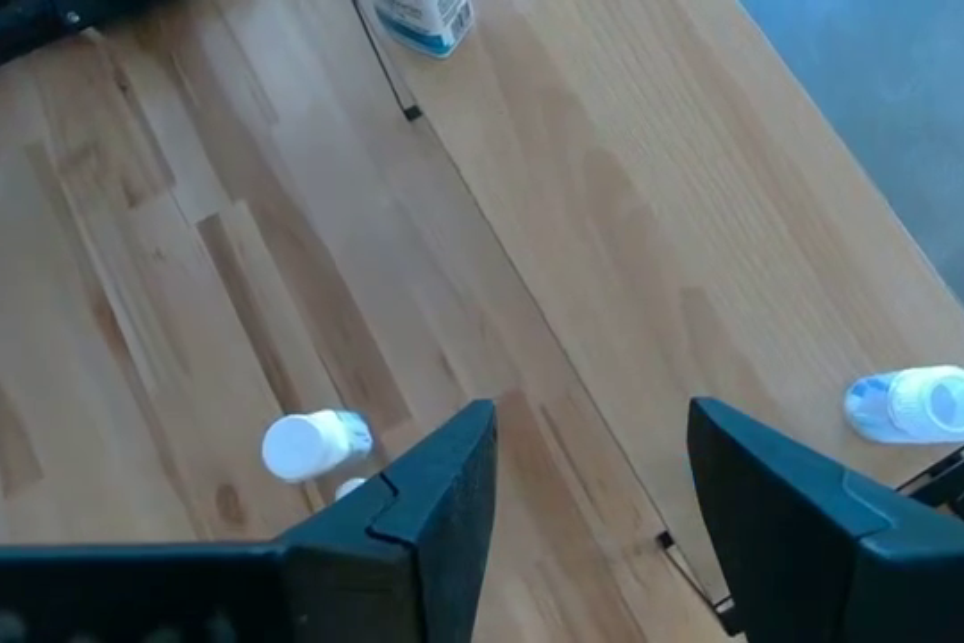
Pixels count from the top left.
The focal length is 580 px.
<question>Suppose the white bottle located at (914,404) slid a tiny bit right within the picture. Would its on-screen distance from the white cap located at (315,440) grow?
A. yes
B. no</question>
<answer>A. yes</answer>
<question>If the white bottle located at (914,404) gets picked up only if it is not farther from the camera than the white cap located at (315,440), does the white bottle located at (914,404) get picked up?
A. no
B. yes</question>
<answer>B. yes</answer>
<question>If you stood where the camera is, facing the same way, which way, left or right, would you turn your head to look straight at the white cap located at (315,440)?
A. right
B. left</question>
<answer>B. left</answer>
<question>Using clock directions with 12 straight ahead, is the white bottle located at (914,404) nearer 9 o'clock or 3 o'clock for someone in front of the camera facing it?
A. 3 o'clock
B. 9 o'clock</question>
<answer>B. 9 o'clock</answer>
